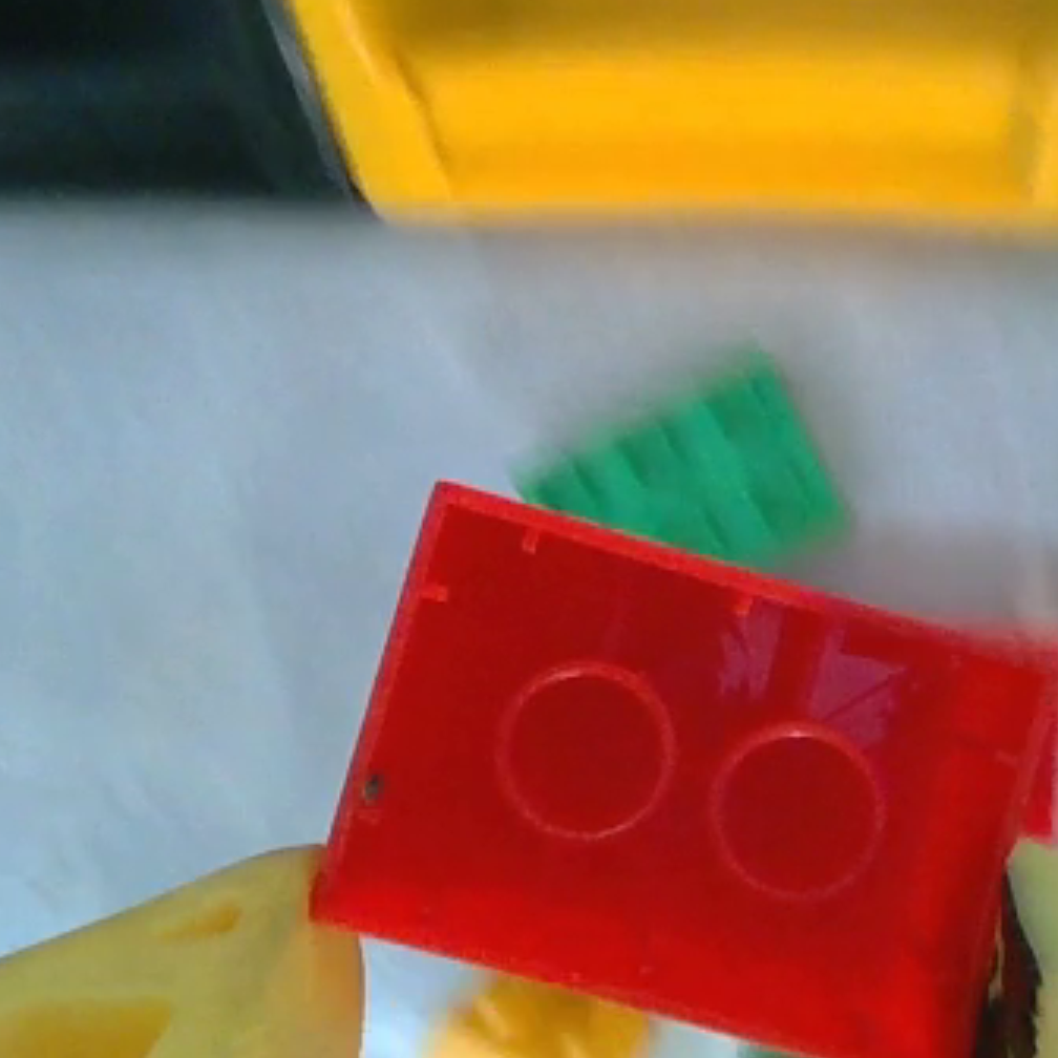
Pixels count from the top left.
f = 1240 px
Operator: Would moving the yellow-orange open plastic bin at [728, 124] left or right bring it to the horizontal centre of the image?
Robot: Left.
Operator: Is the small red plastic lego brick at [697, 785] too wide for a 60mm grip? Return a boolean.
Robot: False
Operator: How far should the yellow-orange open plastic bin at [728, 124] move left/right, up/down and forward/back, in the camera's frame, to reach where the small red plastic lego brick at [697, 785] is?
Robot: 10mm to the left, 73mm down and 95mm back.
